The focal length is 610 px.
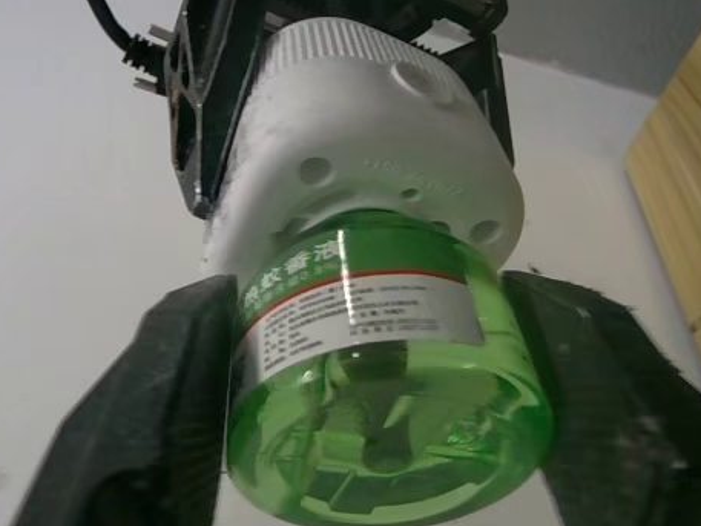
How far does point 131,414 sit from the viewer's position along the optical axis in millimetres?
62

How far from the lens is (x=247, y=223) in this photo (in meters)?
0.097

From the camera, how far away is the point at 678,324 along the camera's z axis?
421 mm

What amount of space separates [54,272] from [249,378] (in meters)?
0.313

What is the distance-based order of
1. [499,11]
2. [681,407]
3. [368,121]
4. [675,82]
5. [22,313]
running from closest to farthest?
[681,407], [368,121], [499,11], [22,313], [675,82]

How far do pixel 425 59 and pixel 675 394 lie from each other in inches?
2.90

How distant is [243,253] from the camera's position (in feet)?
0.329

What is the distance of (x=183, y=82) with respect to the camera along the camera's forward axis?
4.93 inches

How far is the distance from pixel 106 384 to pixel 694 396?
64mm

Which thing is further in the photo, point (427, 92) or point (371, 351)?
point (427, 92)

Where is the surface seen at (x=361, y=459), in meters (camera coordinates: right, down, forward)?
(0.001, 0.027, 0.084)

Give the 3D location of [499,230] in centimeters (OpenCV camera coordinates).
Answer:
(2.6, -0.6, 10.5)

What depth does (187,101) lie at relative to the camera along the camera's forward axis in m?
0.120

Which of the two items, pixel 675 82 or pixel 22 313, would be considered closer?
pixel 22 313

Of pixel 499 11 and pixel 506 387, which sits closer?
pixel 506 387

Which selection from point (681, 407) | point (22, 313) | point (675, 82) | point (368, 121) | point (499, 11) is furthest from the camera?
point (675, 82)

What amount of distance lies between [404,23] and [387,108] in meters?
0.066

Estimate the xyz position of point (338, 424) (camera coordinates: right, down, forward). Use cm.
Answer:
(-0.2, 2.1, 7.8)

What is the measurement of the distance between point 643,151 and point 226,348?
55.2 centimetres

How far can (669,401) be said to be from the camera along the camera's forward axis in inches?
2.58

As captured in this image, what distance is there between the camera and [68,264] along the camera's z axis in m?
0.350

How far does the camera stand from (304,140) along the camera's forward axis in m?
0.090

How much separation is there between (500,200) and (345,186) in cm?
2.6
